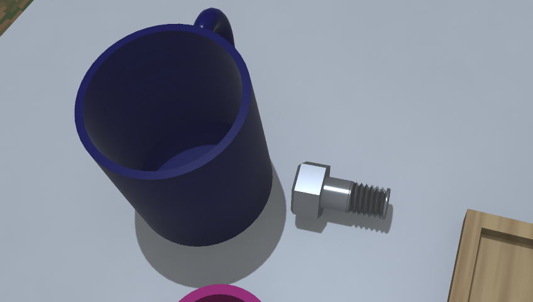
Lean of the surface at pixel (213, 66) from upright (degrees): 0
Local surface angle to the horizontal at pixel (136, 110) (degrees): 89
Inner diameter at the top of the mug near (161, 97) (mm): 68
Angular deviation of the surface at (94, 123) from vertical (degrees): 0
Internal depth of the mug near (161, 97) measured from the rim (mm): 79
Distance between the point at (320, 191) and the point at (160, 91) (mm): 93
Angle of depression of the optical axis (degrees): 62
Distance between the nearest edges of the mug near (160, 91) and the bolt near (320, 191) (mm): 14
